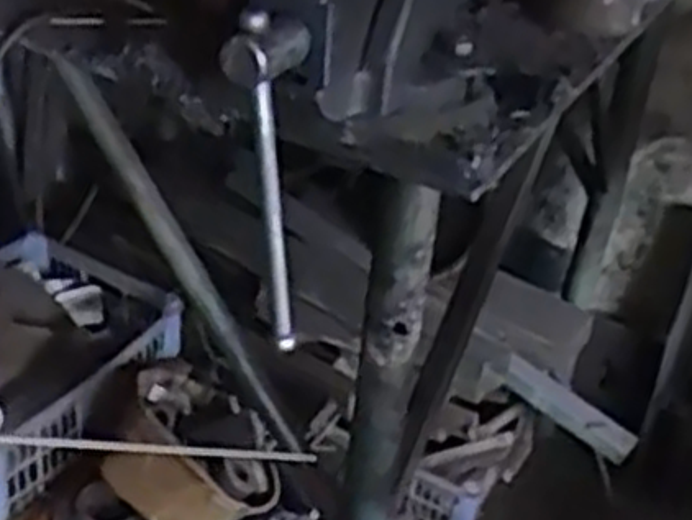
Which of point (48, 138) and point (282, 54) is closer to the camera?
point (282, 54)

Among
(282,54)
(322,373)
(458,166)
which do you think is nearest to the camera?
(282,54)

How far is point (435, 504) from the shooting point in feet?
5.467

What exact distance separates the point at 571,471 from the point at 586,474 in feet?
0.105

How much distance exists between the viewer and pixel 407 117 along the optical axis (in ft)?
2.671

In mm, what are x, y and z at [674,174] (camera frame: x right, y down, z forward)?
(486, -127, 1732)

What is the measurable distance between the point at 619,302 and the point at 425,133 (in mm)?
1126

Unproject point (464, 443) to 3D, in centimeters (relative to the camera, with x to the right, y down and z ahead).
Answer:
(17.0, 26.3, 168.0)

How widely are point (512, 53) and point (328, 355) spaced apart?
2.449ft

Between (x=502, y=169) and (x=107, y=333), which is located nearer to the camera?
(x=502, y=169)

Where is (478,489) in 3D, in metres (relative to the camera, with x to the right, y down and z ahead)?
(0.185, 0.322, 1.648)

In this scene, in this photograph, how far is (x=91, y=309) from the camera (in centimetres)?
174.0

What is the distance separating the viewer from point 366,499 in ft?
3.545

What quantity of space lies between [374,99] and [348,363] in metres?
0.921

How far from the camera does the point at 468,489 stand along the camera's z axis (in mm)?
1654

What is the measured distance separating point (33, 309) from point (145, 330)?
0.165 m

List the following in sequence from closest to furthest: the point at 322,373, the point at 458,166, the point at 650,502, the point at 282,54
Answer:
the point at 282,54, the point at 458,166, the point at 322,373, the point at 650,502

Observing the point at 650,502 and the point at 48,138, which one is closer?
the point at 650,502

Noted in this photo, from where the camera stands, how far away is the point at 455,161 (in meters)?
0.799

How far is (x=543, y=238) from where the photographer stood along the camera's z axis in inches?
75.03

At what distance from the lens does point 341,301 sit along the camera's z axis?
5.648ft

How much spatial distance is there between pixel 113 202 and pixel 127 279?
28.1 cm

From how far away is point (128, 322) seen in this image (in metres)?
1.741
